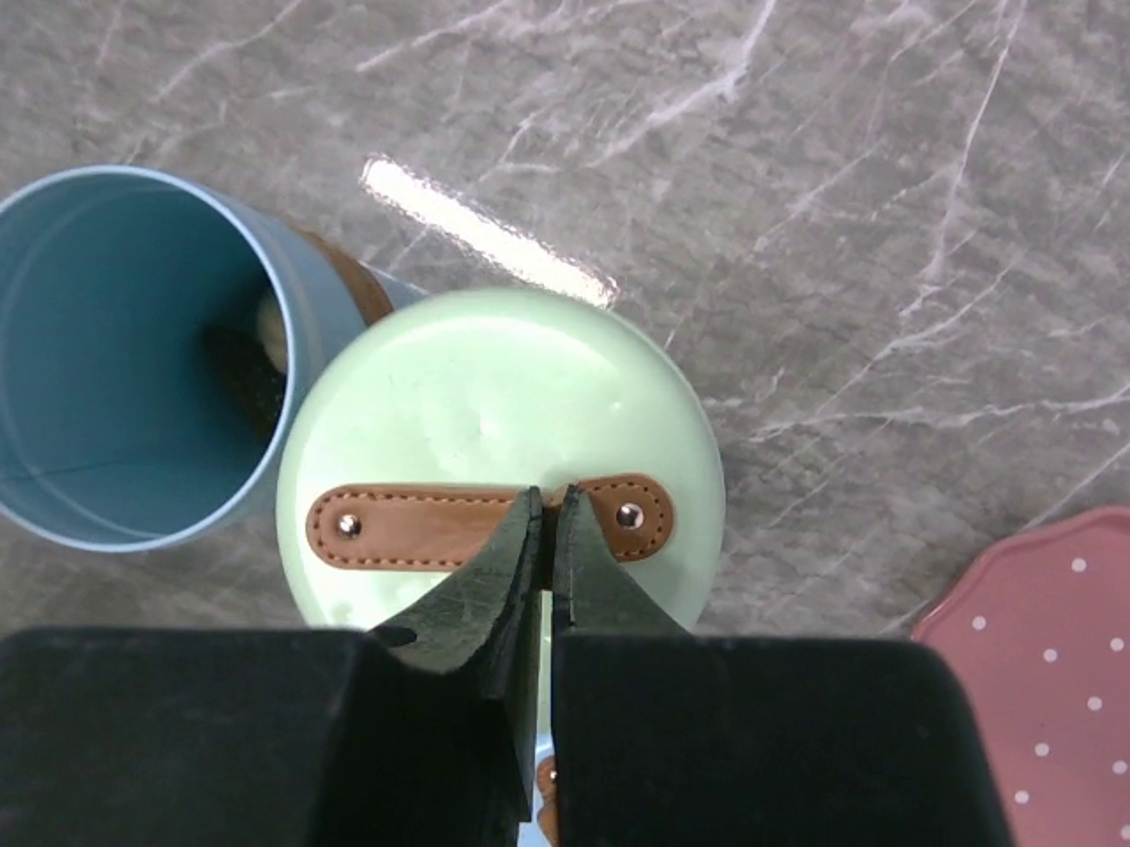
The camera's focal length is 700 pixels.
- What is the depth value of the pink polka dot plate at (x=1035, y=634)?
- Approx. 316 mm
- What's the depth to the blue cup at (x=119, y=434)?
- Approx. 242 mm
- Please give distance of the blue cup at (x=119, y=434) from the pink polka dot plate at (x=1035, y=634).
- Approx. 391 mm
